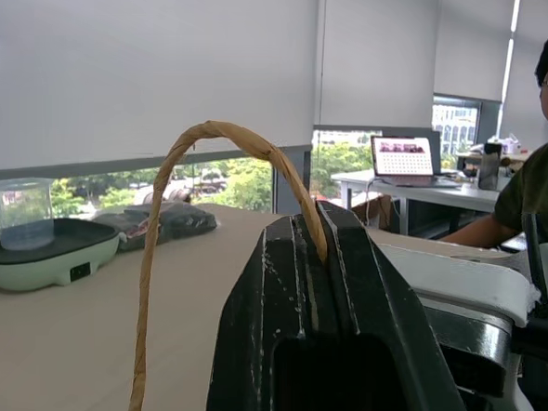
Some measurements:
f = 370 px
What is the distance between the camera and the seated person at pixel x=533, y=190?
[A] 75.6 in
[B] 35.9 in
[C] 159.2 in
B
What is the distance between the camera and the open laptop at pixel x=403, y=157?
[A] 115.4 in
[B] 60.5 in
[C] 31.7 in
B
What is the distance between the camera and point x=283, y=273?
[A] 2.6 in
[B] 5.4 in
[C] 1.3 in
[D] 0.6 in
A
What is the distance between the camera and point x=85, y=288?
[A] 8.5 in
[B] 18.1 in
B
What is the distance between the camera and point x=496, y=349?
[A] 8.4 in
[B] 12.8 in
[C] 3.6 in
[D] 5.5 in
C
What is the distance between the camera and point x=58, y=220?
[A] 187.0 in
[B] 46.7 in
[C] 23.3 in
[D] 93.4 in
C
